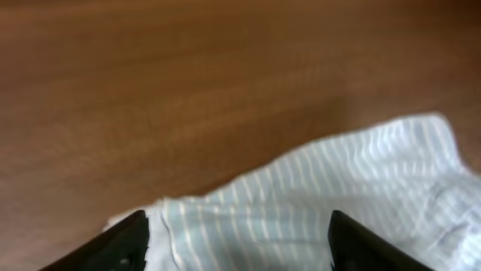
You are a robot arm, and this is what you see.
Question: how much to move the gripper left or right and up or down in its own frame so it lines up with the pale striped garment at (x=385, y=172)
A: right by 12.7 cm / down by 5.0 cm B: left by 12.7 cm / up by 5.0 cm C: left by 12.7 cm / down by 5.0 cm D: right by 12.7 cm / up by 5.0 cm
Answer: A

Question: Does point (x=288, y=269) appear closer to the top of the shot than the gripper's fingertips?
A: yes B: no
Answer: B

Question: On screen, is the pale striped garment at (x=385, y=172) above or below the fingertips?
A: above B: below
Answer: A

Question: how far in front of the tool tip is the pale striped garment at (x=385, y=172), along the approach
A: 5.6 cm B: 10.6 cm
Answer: B

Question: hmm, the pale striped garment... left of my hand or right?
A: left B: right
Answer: B

